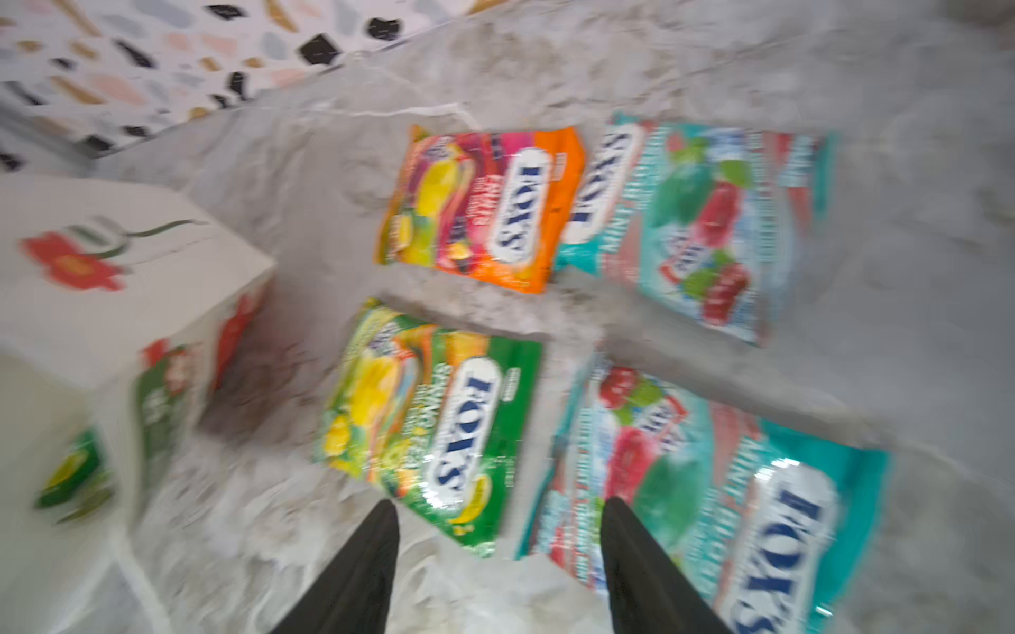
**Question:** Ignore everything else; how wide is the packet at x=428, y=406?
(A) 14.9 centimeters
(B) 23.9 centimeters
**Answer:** (A) 14.9 centimeters

